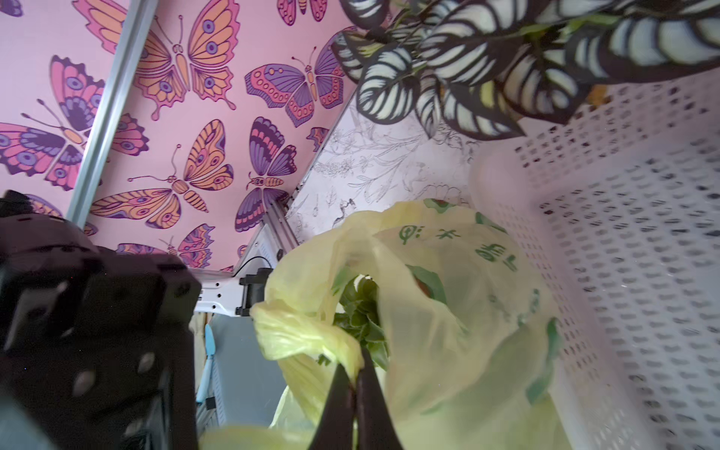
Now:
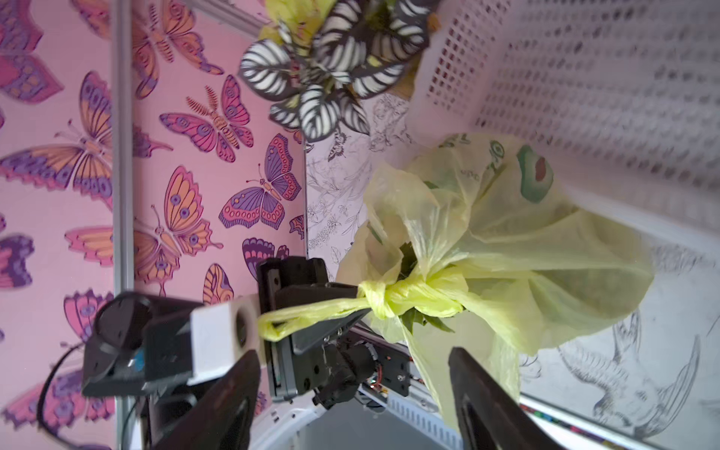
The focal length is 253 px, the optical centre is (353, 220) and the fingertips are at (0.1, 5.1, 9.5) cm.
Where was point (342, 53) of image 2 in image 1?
[457, 57]
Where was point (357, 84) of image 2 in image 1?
[449, 102]
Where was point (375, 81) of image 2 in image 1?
[472, 120]
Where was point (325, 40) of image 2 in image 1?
[446, 29]
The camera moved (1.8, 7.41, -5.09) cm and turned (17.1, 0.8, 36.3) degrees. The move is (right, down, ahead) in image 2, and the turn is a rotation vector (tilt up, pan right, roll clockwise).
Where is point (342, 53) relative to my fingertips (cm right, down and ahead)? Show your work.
Same point in image 1: (457, 57)
Lens distortion: small, but non-square pixels can throw off triangulation
Depth ≈ 21.9 cm
Right of the camera ≈ -1.0 cm
Down from the camera ≈ -13.5 cm
Offset = (right, down, depth) - fingertips = (-1.0, -13.5, 21.9) - (0.1, 5.1, 9.5) = (-1.1, -18.6, 12.4) cm
Is that point where the fingertips would close? no
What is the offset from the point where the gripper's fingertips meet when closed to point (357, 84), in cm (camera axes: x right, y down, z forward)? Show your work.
Same point in image 1: (449, 102)
Lens distortion: small, but non-square pixels can throw off triangulation
Depth ≈ 25.3 cm
Right of the camera ≈ 0.4 cm
Down from the camera ≈ -12.6 cm
Offset = (right, down, depth) - fingertips = (0.4, -12.6, 25.3) - (0.1, 5.1, 9.5) = (0.3, -17.7, 15.8) cm
Is that point where the fingertips would close? no
